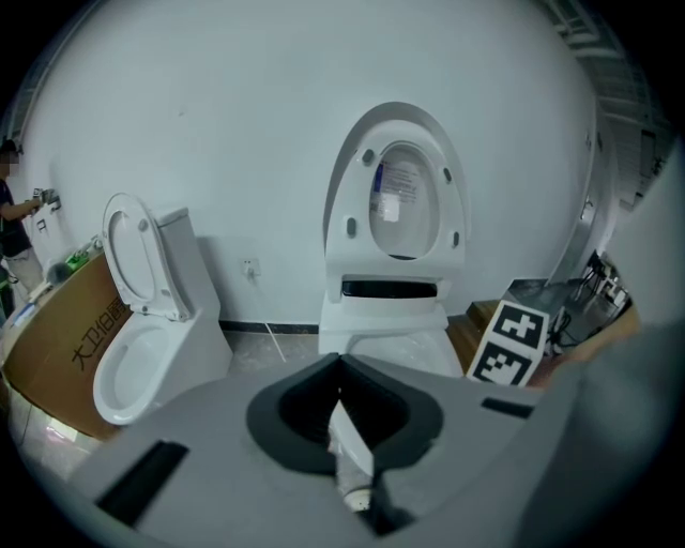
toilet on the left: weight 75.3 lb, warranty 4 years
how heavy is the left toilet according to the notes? 75.3 lb
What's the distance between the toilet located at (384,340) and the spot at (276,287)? About 49.3 cm
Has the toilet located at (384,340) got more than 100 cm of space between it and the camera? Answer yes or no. No
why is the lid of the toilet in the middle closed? it isn't closed, the lid of the middle toilet is standing up open.
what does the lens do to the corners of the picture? makes them dark, fisheye style
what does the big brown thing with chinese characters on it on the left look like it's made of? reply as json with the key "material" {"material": "cardboard"}
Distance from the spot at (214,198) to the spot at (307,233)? About 36.1 cm
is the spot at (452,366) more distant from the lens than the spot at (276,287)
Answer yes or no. No
